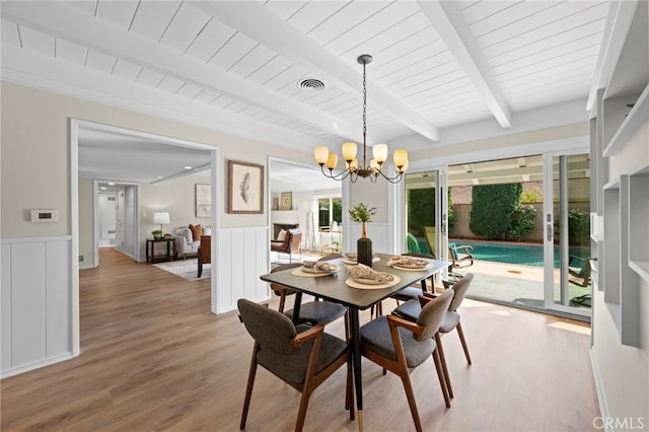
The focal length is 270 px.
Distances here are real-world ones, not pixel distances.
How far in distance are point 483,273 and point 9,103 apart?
22.1 feet

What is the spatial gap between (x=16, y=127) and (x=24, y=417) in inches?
77.7

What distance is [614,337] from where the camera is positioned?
4.69 ft

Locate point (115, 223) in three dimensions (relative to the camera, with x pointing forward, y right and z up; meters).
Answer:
(10.55, -8.21, -0.30)

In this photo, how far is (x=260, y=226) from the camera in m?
3.71

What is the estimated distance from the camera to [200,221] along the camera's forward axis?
8344 millimetres

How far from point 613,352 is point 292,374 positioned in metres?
1.71

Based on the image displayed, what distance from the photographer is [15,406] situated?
1.68m

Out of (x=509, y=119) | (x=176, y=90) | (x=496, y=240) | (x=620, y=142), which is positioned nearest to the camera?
(x=620, y=142)

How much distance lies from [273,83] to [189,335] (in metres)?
2.56

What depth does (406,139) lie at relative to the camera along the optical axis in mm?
4254

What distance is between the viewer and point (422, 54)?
2035mm

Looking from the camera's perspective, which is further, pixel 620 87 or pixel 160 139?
pixel 160 139

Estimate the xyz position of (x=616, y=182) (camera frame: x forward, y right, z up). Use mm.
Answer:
(1141, 1235, 144)

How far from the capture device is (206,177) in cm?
836

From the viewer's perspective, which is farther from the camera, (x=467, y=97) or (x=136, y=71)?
(x=467, y=97)

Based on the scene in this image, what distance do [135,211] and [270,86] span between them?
666 cm

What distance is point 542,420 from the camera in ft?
5.01

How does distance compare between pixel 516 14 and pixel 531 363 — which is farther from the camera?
pixel 531 363

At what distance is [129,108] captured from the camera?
254 cm

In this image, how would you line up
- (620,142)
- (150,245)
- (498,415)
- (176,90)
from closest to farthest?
(620,142) → (498,415) → (176,90) → (150,245)

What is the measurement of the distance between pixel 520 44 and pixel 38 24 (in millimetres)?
3016

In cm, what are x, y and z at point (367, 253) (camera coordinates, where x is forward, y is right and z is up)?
(221, 35, -30)
